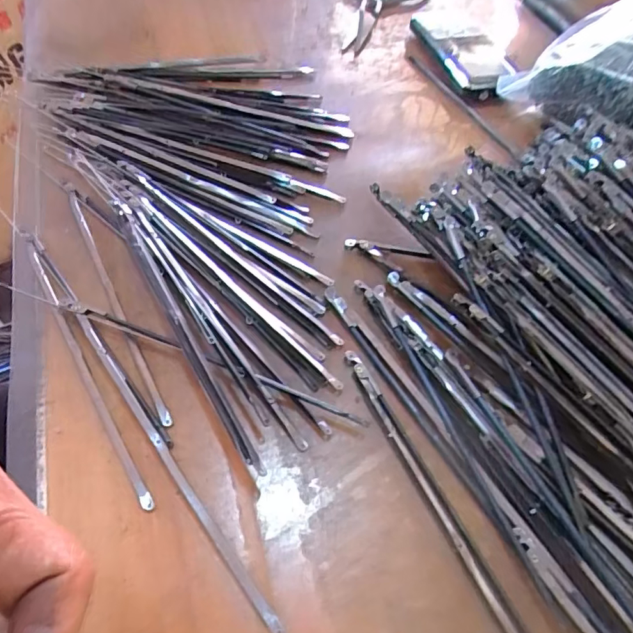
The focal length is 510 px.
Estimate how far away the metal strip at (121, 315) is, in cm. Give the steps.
Edges: (66, 184), (168, 429)
Real size: about 15.1 cm
Size in the image = sqrt((168 - 66)^2 + (429 - 184)^2) = 265 px
Depth = focal length * real size / size in the image = 510 * 15.1 / 265 = 29.1 cm
